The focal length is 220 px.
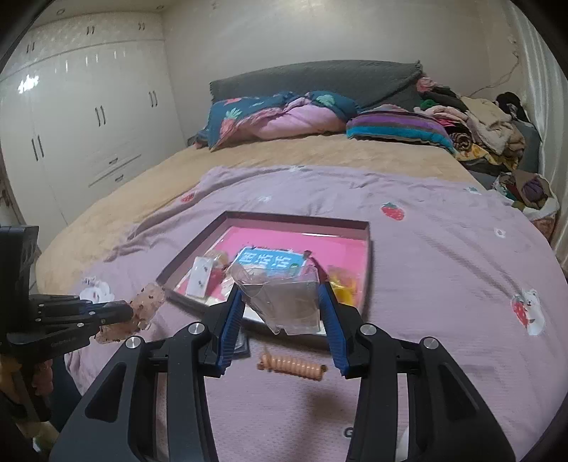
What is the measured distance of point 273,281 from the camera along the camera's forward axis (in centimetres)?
9.8

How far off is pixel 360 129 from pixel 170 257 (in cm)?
109.7

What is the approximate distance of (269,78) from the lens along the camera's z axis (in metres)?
1.778

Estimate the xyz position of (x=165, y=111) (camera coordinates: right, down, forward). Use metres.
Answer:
(-1.527, -1.601, 2.231)

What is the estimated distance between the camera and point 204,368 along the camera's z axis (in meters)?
0.060

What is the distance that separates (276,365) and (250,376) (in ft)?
0.113

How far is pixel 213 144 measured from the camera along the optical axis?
1.340 metres

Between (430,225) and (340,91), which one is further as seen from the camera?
(340,91)

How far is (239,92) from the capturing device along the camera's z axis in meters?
1.904

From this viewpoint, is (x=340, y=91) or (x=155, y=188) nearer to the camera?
(x=155, y=188)

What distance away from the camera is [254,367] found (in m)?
0.218

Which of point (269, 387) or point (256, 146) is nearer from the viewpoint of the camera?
point (269, 387)

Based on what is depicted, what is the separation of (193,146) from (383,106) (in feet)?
5.090

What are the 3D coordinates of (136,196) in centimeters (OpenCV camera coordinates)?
(-68.7, -17.6, 85.6)

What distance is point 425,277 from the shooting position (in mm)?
274

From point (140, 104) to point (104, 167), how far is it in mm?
891

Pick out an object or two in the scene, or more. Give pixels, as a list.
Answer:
- clear plastic packet (284,302)
- peach spiral hair tie (292,366)

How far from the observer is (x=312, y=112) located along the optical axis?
1.176 m
